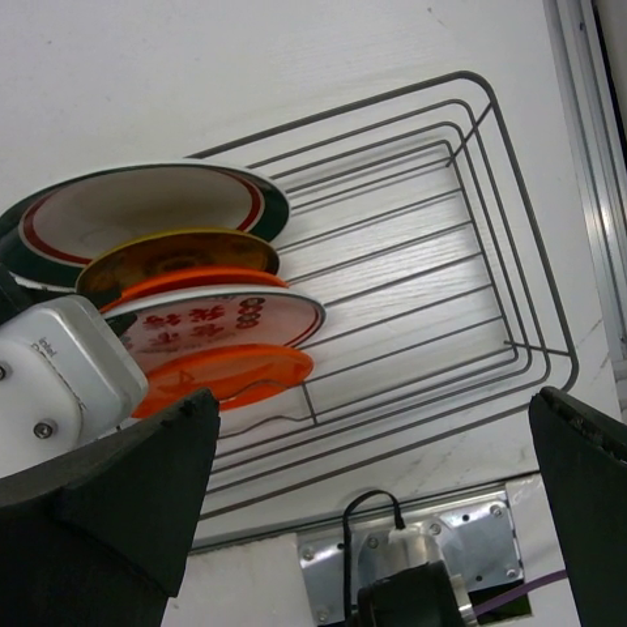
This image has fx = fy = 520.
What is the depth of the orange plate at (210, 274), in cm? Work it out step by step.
Actual size ≈ 9.8 cm
Edge pixels: (122, 293), (270, 273)
Size in the image = √((270 − 122)² + (293 − 273)²) = 149 px
Distance = focal length × actual size / size in the image = 520 × 9.8 / 149 = 34.2 cm
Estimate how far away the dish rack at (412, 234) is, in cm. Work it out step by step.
Actual size ≈ 32.3 cm
Edge pixels: (288, 123), (398, 453)
Size in the image = √((398 − 288)² + (453 − 123)²) = 348 px
Distance = focal length × actual size / size in the image = 520 × 32.3 / 348 = 48.3 cm
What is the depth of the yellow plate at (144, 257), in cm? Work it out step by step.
Actual size ≈ 12.6 cm
Edge pixels: (87, 267), (270, 246)
Size in the image = √((270 − 87)² + (267 − 246)²) = 184 px
Distance = focal length × actual size / size in the image = 520 × 12.6 / 184 = 35.6 cm
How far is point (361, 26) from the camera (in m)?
0.473
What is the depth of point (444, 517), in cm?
47.2
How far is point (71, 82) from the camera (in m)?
0.466
